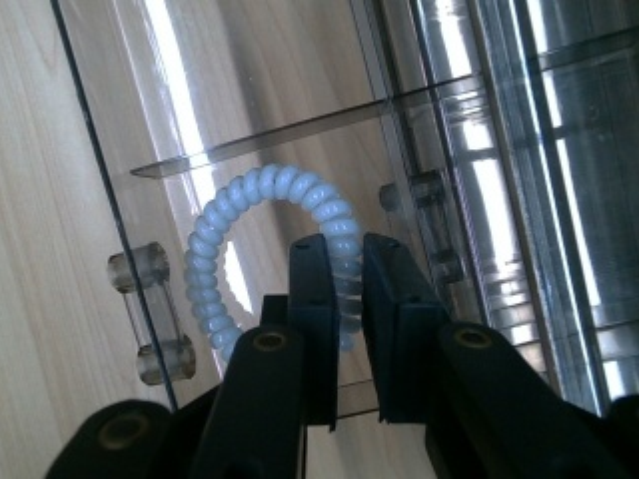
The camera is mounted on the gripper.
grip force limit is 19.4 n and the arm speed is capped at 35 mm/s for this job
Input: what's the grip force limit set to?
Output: 19.4 n
Input: 10 in — is the spot at pixel column 268, row 38 closer than that to the camera?
Output: yep
Input: What's the z-distance of the spot at pixel column 384, row 282 from the camera (inches)? Number only.
Output: 3.3
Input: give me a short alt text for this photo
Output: black gripper at a pale blue spiral ring near clear plastic compartments.
Input: Could you estimate how far the point @ column 284, row 102 is from the camera (inches)? Number only.
Output: 7.3
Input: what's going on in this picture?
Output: a black two-fingered gripper is closing around one side of a pale blue coiled ring, with clear plastic compartments and a light wood surface around it.
Input: Am I right that the spot at pixel column 128, row 160 is closer to the camera than the spot at pixel column 354, row 310, or not?
Output: nope
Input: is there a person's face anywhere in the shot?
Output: no, there isn't
